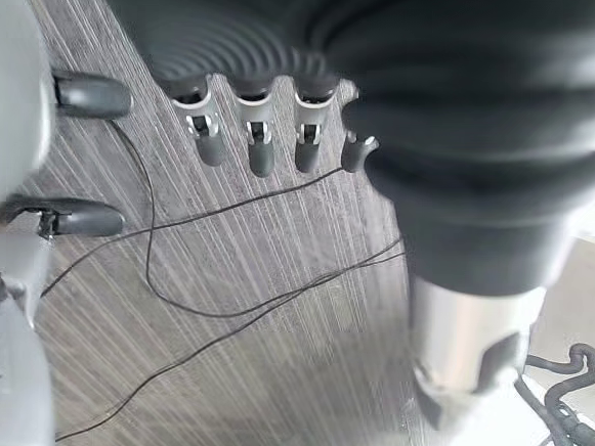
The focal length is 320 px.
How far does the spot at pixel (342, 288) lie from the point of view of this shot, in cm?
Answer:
98.7 cm
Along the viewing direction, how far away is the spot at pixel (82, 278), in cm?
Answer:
65.2 cm
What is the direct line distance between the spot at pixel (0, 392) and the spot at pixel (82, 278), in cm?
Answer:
51.2 cm
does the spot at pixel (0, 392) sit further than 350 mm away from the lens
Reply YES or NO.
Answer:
NO
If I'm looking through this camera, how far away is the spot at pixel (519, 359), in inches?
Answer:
3.0 in
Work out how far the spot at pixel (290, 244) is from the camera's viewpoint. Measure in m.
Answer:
0.841 m
